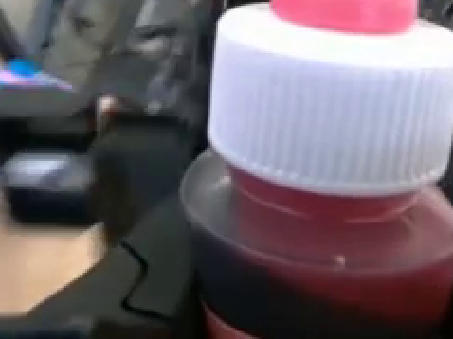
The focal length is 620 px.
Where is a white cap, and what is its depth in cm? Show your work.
Location: (334, 101)
Edges: (324, 194), (342, 32)
Apparent span = sqrt((342 - 324)^2 + (194 - 32)^2) = 163 px
True span ≈ 1.5 cm
Distance = focal length * true span / apparent span = 620 * 1.5 / 163 = 5.7 cm
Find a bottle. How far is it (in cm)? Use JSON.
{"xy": [328, 231], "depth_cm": 5.8}
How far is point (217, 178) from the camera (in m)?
0.065
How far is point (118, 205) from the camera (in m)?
0.180
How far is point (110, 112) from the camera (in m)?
0.189
